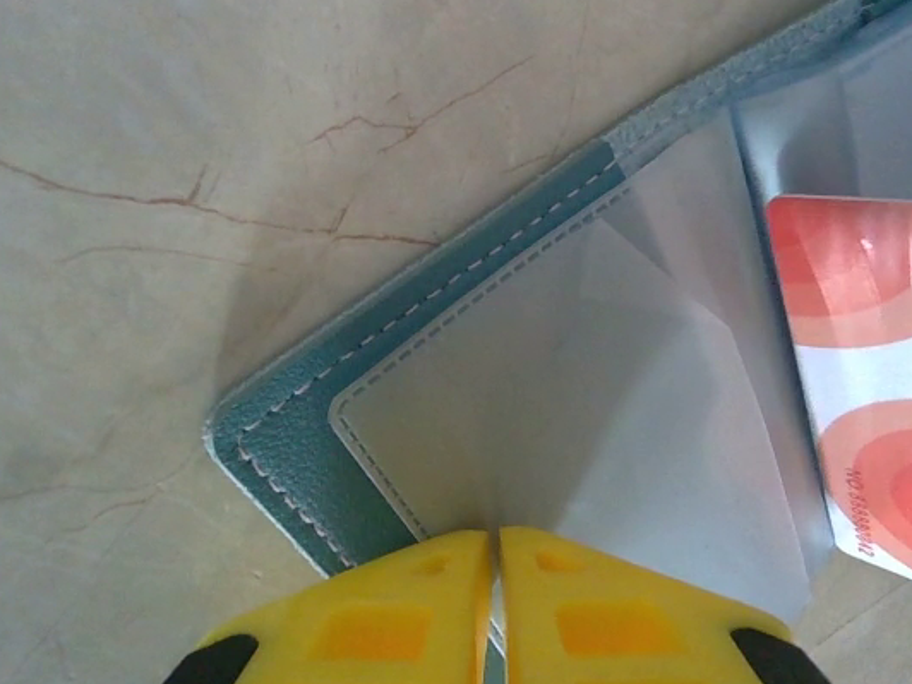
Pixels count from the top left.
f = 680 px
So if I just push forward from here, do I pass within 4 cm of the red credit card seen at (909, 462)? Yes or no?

No

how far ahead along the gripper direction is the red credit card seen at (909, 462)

Roughly 1.0 cm

